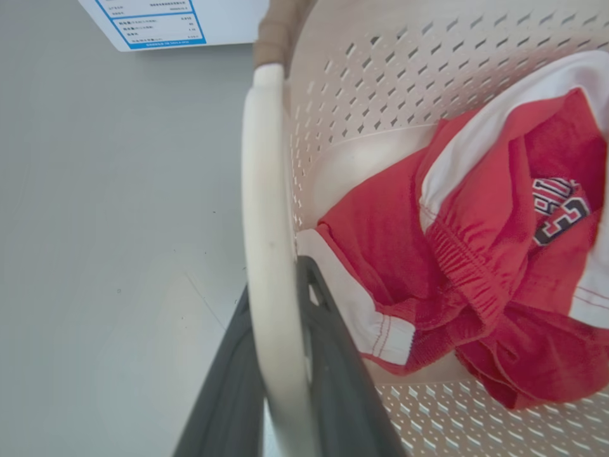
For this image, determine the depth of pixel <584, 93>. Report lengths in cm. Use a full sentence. From where the picture was taken, pixel <584, 93> is about 16.4 cm away.
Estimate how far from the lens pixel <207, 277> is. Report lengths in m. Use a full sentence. Pixel <207, 277> is at a depth of 0.241 m.
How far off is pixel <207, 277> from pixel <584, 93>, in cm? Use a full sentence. Going straight from pixel <584, 93> to pixel <207, 277> covers 26.2 cm.
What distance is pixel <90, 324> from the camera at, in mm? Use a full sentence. The estimated depth of pixel <90, 324> from the camera is 235 mm.
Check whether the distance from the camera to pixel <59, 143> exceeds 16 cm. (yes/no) yes
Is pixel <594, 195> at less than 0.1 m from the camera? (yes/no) no
